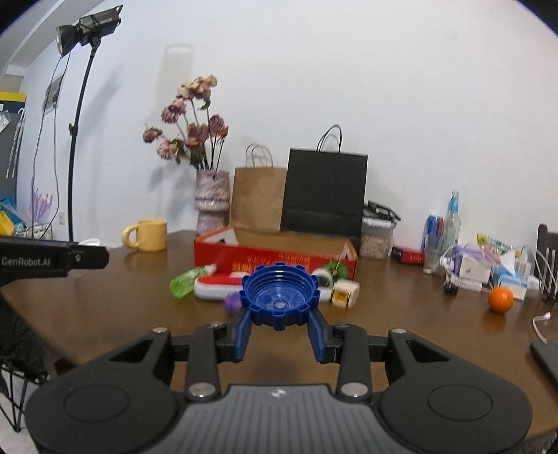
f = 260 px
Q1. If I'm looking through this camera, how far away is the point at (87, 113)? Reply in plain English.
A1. That's 1111mm.

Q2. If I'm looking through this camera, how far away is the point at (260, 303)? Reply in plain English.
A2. That's 153mm.

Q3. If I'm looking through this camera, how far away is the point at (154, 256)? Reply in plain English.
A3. That's 620mm.

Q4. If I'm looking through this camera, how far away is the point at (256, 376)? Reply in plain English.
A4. That's 252mm.

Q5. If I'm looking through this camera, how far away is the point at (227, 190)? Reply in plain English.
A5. That's 926mm.

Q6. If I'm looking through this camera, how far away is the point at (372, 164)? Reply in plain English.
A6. That's 838mm.

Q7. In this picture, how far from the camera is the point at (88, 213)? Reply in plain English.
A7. The camera is 1231mm from the point at (88, 213).

